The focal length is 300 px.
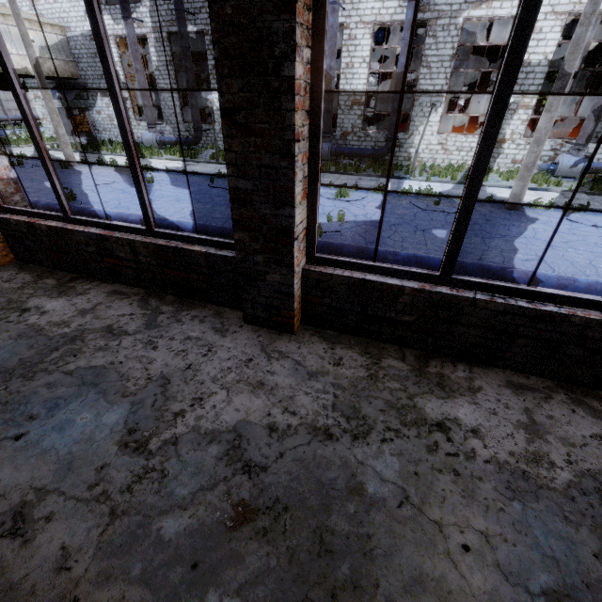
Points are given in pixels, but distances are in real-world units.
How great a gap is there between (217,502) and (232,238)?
172 inches

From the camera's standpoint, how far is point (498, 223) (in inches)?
394

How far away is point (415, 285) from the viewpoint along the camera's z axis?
2711 millimetres

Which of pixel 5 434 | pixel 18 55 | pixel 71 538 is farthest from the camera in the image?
pixel 18 55

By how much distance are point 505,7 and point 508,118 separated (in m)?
4.81

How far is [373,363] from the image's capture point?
2.86 meters

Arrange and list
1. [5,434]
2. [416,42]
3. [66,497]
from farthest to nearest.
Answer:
[416,42] → [5,434] → [66,497]

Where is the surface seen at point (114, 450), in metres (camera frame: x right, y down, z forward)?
(-1.31, 1.05, 2.12)

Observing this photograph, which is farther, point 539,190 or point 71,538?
point 539,190

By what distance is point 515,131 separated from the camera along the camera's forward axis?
16750 mm

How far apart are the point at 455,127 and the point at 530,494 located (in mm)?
23589

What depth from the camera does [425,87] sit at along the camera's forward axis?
17047mm

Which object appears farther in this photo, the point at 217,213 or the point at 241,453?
the point at 217,213

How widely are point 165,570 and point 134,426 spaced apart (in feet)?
3.25

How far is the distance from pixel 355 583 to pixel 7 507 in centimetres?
207

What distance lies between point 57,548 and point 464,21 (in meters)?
22.9

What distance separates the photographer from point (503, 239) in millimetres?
8820

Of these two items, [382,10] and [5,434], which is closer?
[5,434]

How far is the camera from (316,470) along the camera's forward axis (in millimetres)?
2020

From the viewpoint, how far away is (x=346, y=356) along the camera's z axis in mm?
2939

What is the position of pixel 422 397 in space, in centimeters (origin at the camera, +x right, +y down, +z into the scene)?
(103, 81, 254)

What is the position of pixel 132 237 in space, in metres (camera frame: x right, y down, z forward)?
(-1.98, -0.75, 3.54)

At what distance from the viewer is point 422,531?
5.72 ft
